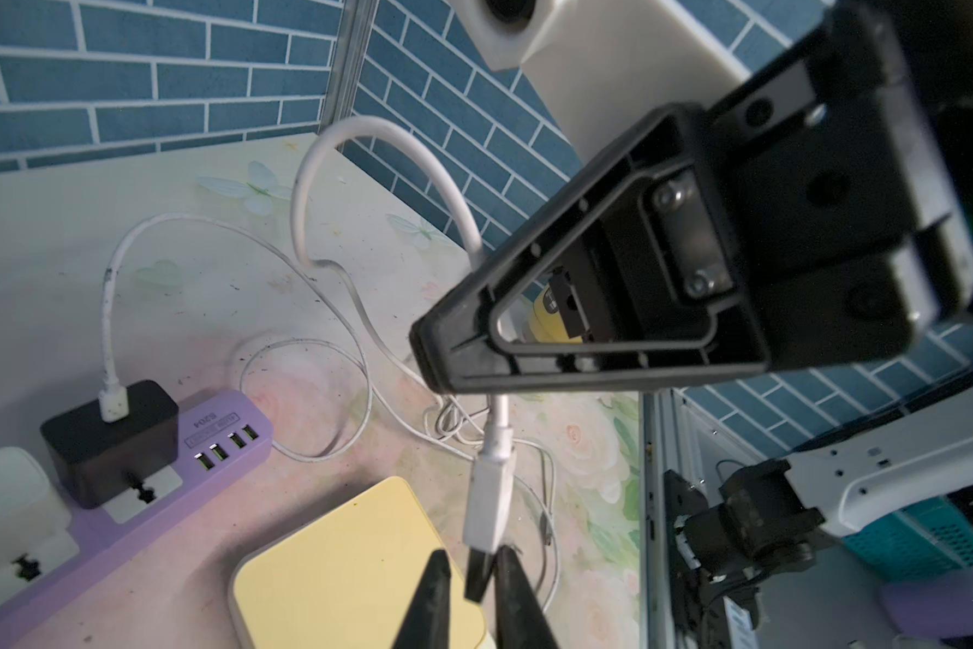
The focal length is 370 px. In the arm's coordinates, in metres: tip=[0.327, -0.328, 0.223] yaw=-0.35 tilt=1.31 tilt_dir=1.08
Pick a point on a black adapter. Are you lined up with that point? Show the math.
Black adapter: pixel (106, 456)
Where the gripper would land if lowered straight down: (468, 554)
Offset right in the image ≈ -0.132 m
Offset up in the image ≈ 0.060 m
Image right, in the arm's axes = (cos(yaw), sin(yaw)) = (cos(-0.35), sin(-0.35)) = (0.939, -0.343)
Image up, in the arm's axes = (-sin(yaw), cos(yaw)) = (0.343, 0.939)
Move = offset right * image right + offset up * image up = -0.132 * (0.939, -0.343) + 0.060 * (0.343, 0.939) = (-0.103, 0.102) m
Target = tip + move = (0.327, -0.328) + (-0.103, 0.102) = (0.224, -0.226) m
Distance to move = sqrt((-0.103)^2 + 0.102^2) = 0.145 m
Lined up (within 0.02 m)? 0.145 >= 0.02, so no
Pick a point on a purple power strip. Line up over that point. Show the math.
Purple power strip: pixel (109, 543)
Where the gripper would land if lowered straight down: (468, 554)
Offset right in the image ≈ -0.124 m
Offset up in the image ≈ 0.038 m
Image right, in the arm's axes = (cos(yaw), sin(yaw)) = (cos(-0.35), sin(-0.35)) = (0.939, -0.343)
Image up, in the arm's axes = (-sin(yaw), cos(yaw)) = (0.343, 0.939)
Move = offset right * image right + offset up * image up = -0.124 * (0.939, -0.343) + 0.038 * (0.343, 0.939) = (-0.103, 0.078) m
Target = tip + move = (0.327, -0.328) + (-0.103, 0.078) = (0.224, -0.250) m
Distance to move = sqrt((-0.103)^2 + 0.078^2) = 0.129 m
Already lined up (within 0.02 m)? 0.129 >= 0.02, so no
